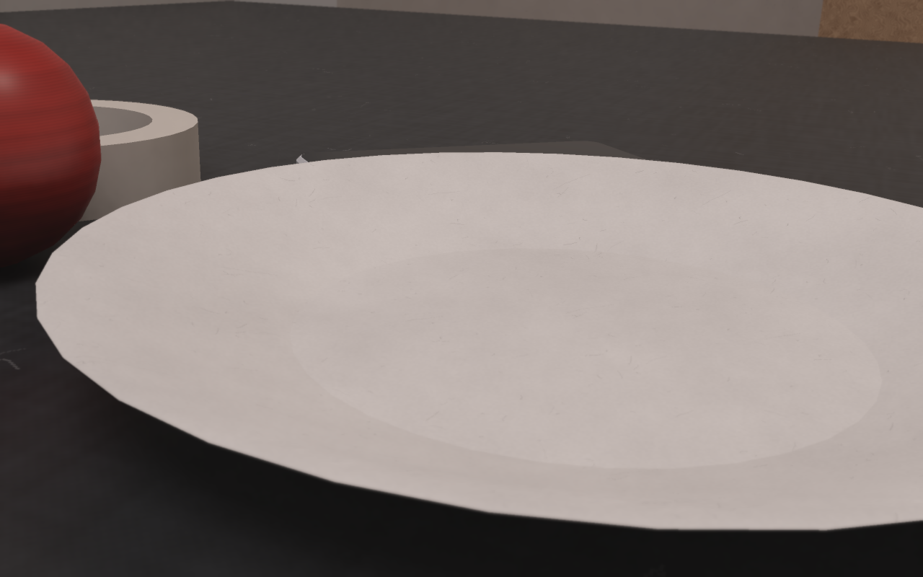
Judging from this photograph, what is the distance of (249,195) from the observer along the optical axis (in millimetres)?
283

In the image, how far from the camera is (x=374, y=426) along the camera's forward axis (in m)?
0.179

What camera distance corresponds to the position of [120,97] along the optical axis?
1.895 feet

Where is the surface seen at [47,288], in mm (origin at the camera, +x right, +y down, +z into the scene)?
(-79, 0, 191)

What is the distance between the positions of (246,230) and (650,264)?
0.374 feet

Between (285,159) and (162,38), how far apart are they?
0.574 metres

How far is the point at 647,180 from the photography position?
1.062ft

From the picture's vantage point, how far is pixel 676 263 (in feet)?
0.946

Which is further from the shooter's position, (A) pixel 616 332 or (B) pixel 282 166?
(B) pixel 282 166

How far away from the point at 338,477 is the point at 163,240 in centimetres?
13.4

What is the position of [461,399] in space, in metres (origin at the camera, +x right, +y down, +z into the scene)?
(0.000, 0.022, 0.196)

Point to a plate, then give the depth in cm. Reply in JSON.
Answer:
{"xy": [524, 334], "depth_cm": 23.0}

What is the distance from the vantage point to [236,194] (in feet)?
0.921

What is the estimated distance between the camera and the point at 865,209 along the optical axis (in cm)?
28.8

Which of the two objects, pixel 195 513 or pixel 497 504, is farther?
pixel 195 513

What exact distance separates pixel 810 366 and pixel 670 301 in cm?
4.6

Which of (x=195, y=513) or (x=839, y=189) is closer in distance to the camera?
(x=195, y=513)

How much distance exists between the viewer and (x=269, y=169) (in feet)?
0.980
